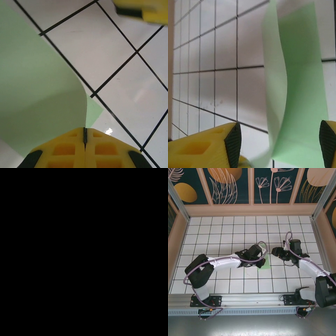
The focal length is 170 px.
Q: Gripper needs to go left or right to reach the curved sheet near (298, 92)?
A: Right.
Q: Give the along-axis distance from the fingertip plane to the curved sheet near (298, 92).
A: 4.1 in.
